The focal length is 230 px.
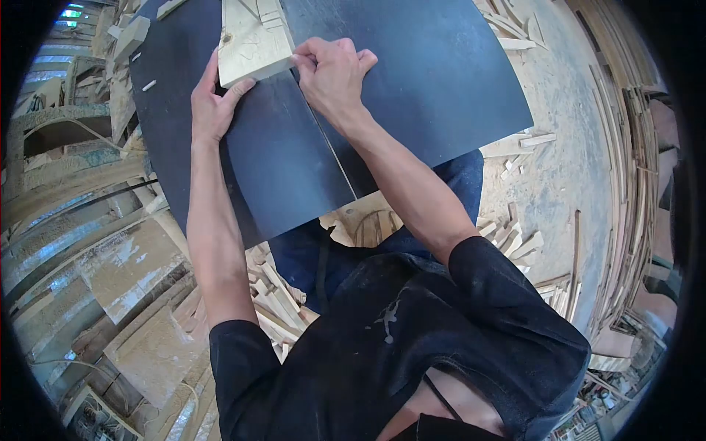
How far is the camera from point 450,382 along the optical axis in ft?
0.469

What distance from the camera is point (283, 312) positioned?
115.0 cm

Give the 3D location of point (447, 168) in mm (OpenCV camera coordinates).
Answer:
(243, -124, 498)

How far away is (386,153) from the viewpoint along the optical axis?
0.842 ft

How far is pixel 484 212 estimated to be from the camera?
41.18 inches

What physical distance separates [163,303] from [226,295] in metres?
1.193

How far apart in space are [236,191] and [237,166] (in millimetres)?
41

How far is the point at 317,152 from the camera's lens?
31.7 cm

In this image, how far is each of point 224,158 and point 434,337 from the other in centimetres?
38.4

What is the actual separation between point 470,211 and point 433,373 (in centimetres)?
41.8

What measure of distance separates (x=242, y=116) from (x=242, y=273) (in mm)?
239

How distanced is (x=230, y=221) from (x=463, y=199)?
480 mm

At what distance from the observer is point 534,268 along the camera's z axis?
1.125 meters

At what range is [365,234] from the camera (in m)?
0.930

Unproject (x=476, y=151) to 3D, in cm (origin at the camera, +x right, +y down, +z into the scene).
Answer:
(32.8, -17.3, 48.5)

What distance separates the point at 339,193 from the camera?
338 millimetres

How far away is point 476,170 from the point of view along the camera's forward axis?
472mm

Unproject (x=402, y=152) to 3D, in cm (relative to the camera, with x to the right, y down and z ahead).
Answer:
(6.9, -8.4, 26.5)
